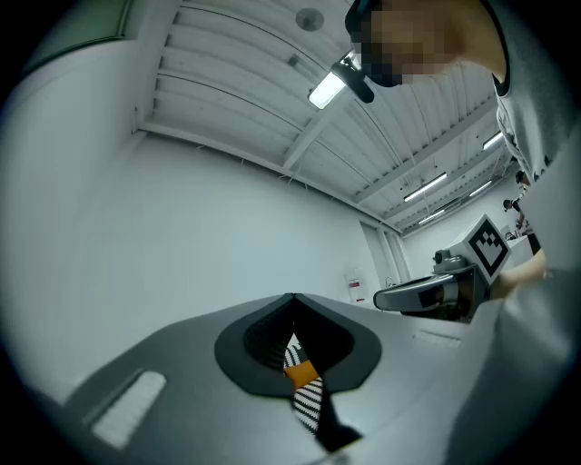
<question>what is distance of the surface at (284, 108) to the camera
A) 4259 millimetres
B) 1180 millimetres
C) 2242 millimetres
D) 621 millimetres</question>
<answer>B)</answer>
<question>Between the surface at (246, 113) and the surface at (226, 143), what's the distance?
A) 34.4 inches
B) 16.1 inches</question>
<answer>B)</answer>
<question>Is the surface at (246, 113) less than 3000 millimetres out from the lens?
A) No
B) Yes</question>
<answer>B)</answer>
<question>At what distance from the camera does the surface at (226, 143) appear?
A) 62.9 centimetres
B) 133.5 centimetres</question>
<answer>B)</answer>
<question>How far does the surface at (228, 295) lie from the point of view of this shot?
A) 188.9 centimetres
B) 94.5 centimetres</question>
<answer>B)</answer>
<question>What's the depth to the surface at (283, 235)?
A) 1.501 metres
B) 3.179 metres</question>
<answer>A)</answer>
